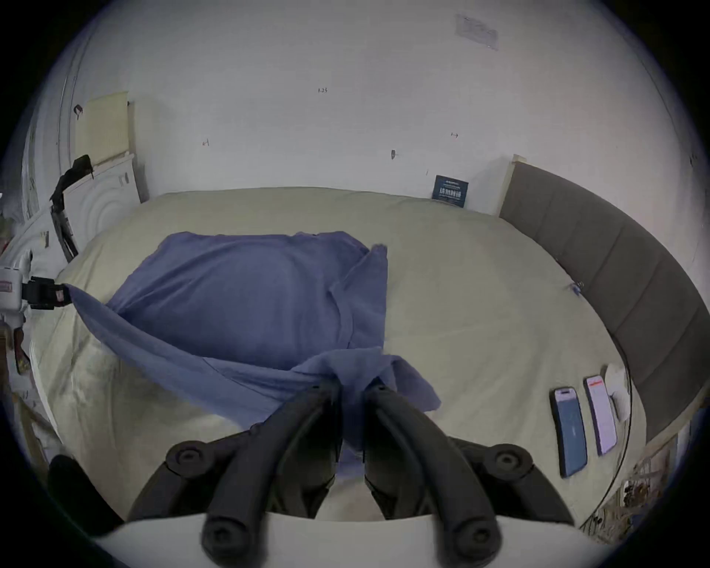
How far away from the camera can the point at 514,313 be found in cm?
32.2

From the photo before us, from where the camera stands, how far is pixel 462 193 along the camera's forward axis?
90.3 cm

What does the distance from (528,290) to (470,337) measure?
9.70 inches

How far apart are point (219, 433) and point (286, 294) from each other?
21.6 centimetres

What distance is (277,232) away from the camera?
1.599ft

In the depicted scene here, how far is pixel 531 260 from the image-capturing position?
0.475m

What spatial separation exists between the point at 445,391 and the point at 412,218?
0.539 meters

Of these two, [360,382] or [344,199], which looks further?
[344,199]

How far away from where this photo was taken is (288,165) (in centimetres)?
86.2

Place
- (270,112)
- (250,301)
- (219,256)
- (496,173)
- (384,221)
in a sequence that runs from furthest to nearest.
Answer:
(496,173) > (270,112) > (384,221) > (219,256) > (250,301)

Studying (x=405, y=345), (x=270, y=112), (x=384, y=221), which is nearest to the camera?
(x=405, y=345)

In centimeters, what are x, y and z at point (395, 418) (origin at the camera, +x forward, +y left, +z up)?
(6.5, -1.4, -4.8)

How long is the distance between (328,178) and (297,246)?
2.168 feet

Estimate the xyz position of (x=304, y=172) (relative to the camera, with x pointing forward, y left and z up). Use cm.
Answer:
(88.7, 24.0, 52.7)

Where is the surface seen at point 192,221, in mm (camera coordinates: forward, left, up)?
(541, 542, 210)

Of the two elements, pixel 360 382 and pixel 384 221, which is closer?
pixel 360 382

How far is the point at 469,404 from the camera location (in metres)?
0.206

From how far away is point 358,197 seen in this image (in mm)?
771

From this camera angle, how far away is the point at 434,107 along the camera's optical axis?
662mm

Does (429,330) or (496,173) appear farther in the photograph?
(496,173)

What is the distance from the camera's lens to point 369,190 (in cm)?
93.6

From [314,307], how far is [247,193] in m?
0.782

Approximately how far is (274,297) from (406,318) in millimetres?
205
